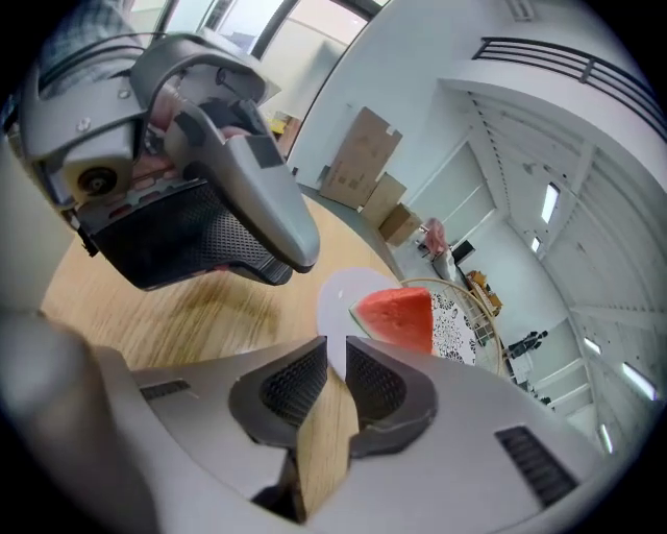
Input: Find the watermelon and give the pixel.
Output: column 401, row 314
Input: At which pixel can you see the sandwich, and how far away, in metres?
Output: Not found
